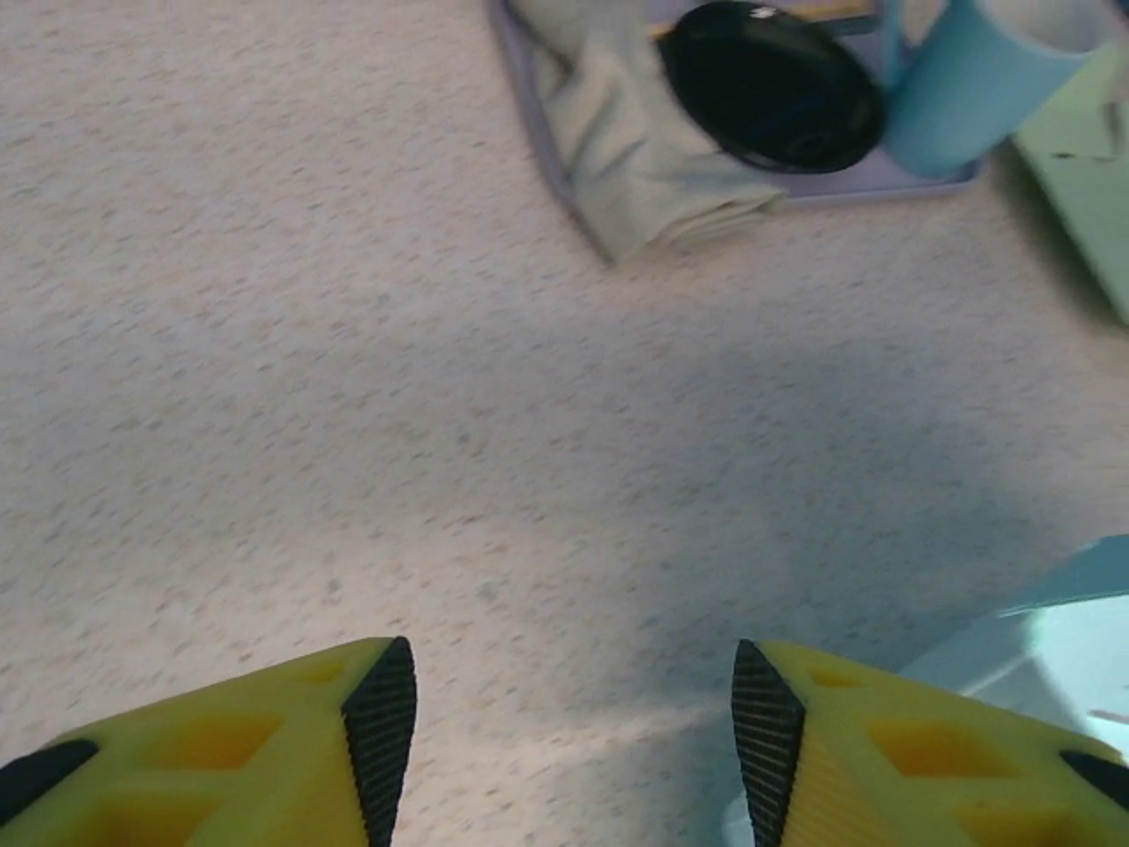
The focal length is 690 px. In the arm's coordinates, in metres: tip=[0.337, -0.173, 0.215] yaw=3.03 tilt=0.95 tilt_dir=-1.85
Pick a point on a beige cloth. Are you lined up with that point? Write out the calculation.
Beige cloth: at (653, 180)
Where the gripper would land, going straight down: (455, 730)
Gap right in the picture: about 0.075 m
Gap up in the picture: about 0.256 m
Picture right, in the arm's axes = (cos(yaw), sin(yaw)) = (cos(3.03), sin(3.03)) = (-0.994, 0.111)
Picture up, in the arm's axes = (-sin(yaw), cos(yaw)) = (-0.111, -0.994)
Move = gap right * picture right + gap up * picture up = 0.075 * (-0.994, 0.111) + 0.256 * (-0.111, -0.994) = (-0.103, -0.246) m
Goal = tip + move = (0.337, -0.173) + (-0.103, -0.246) = (0.234, -0.419) m
Length of the move = sqrt((-0.103)^2 + (-0.246)^2) = 0.267 m
Lined up (within 0.02 m)? 0.267 >= 0.02, so no
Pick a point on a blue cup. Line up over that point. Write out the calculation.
Blue cup: at (994, 60)
Where the gripper would land, going straight down: (455, 730)
Gap right in the picture: about 0.256 m
Gap up in the picture: about 0.336 m
Picture right, in the arm's axes = (cos(yaw), sin(yaw)) = (cos(3.03), sin(3.03)) = (-0.994, 0.111)
Picture up, in the arm's axes = (-sin(yaw), cos(yaw)) = (-0.111, -0.994)
Move = gap right * picture right + gap up * picture up = 0.256 * (-0.994, 0.111) + 0.336 * (-0.111, -0.994) = (-0.292, -0.306) m
Goal = tip + move = (0.337, -0.173) + (-0.292, -0.306) = (0.045, -0.479) m
Length of the move = sqrt((-0.292)^2 + (-0.306)^2) = 0.423 m
Lined up before moving (within 0.02 m)? 0.423 >= 0.02, so no
